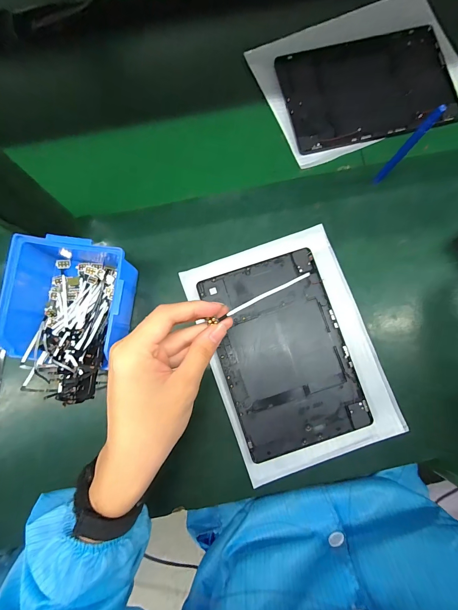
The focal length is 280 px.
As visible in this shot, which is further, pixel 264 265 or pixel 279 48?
pixel 279 48

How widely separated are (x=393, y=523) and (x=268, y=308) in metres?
0.296

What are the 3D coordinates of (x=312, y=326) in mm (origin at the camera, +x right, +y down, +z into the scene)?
(107, 30, 356)

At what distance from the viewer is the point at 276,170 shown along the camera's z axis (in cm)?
41.3

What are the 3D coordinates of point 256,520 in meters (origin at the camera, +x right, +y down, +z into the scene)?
(0.037, 0.290, 0.348)

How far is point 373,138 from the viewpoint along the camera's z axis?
1.350 ft

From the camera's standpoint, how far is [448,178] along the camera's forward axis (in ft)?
1.243

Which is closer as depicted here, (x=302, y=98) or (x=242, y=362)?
(x=242, y=362)

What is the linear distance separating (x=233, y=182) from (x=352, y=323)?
26.1 cm

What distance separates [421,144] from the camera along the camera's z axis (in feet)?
1.352

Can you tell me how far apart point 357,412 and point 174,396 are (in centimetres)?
24.1

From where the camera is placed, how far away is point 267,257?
1.224ft

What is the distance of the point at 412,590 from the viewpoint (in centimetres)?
22.8

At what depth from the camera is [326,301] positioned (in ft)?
1.185

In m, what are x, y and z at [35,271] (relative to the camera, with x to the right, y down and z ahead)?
(-0.234, -0.037, 0.358)

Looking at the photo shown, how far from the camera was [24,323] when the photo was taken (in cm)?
34.6

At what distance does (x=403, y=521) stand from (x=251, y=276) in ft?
1.132

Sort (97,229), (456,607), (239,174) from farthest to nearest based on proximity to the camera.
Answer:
(239,174) > (97,229) > (456,607)

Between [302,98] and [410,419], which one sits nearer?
[302,98]

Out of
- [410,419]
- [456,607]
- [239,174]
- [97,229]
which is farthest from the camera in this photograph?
[410,419]

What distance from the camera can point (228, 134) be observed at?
0.438 metres

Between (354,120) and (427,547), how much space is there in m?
0.525

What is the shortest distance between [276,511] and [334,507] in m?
0.077
